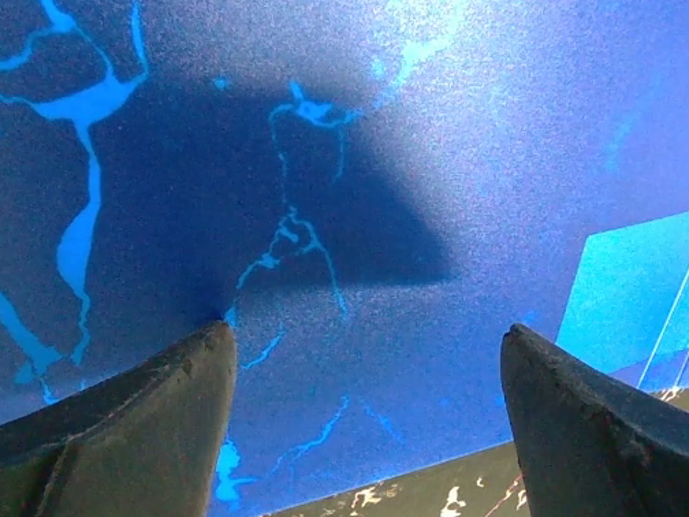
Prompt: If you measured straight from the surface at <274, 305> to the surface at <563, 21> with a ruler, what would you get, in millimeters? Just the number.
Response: 96

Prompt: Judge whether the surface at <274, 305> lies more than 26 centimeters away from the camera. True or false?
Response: False

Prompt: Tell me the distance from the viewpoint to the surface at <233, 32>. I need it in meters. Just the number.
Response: 0.110

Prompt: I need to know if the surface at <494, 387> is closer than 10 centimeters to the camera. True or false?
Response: False

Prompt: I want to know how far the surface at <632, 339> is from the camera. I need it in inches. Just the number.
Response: 8.4

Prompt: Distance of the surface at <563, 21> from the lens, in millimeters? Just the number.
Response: 129

